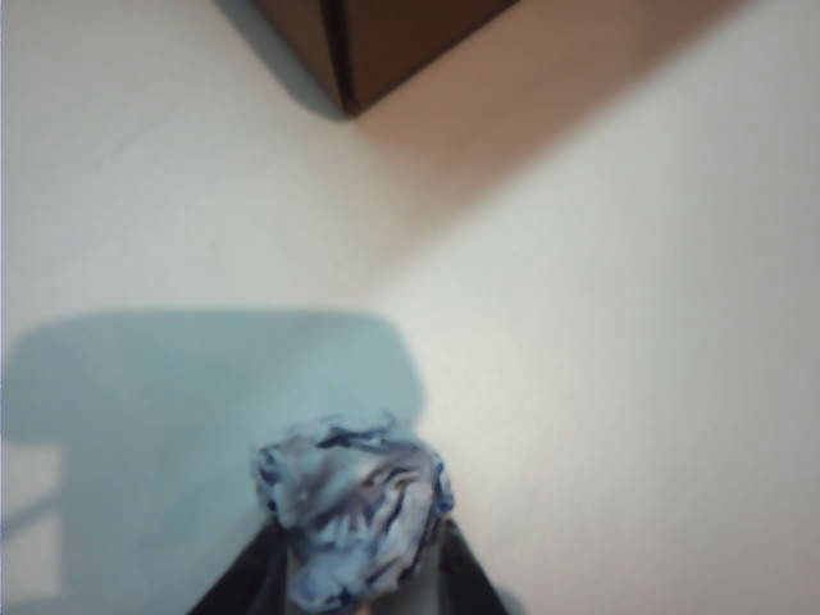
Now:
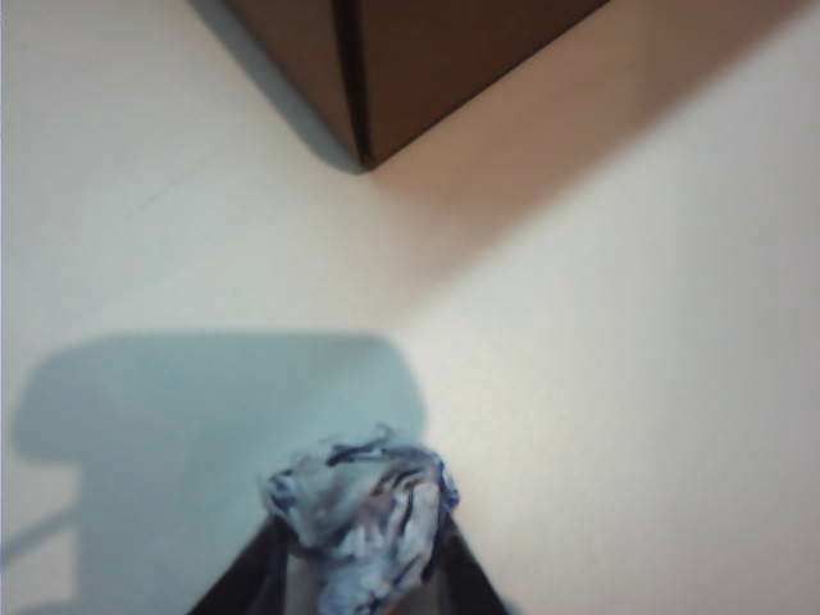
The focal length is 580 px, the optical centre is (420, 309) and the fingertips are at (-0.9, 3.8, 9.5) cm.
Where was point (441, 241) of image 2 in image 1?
[428, 197]
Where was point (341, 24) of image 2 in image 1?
out of view
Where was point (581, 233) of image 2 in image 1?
[573, 193]
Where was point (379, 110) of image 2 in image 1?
[362, 45]
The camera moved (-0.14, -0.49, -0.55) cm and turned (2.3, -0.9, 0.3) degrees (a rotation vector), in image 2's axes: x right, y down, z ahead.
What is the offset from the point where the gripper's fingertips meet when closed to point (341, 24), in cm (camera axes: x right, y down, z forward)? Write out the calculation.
Match in image 1: out of view, so can't triangulate
Depth ~ 8.8 cm
Right of the camera = (x - centre x) * depth / focal length = (341 - 420) * 8.8 / 580 = -1.2 cm
Down from the camera = (y - centre y) * depth / focal length = (24 - 309) * 8.8 / 580 = -4.3 cm
Offset = (right, down, depth) - fingertips = (-1.2, -4.3, 8.8) - (-0.9, 3.8, 9.5) = (-0.3, -8.1, -0.7) cm
Between the fingers? no
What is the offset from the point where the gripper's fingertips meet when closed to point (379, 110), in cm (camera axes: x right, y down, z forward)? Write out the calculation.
Match in image 1: (362, 45)
Lens distortion: small
With the camera's turn undone = (362, 45) rotated by (-2.3, 0.9, -0.3) degrees = (371, 73)
Shift in y = 73 - 110 = -37 px
Pixels from centre = 73 - 309 = -236 px
Depth = (focal length * move down - pixels from centre * move ahead) / shift = (580 * (-0.49) - (-236) * (-0.55)) / (-37) = (-284.2 - 129.8) / (-37) = -414 / (-37) = 11.2 cm
Right of the camera = (x - centre x) * depth / focal length = (379 - 420) * 11.2 / 580 = -0.8 cm
Down from the camera = (y - centre y) * depth / focal length = (110 - 309) * 11.2 / 580 = -3.8 cm
Offset = (right, down, depth) - fingertips = (-0.8, -3.8, 11.2) - (-0.9, 3.8, 9.5) = (0.1, -7.6, 1.7) cm
Between the fingers? no
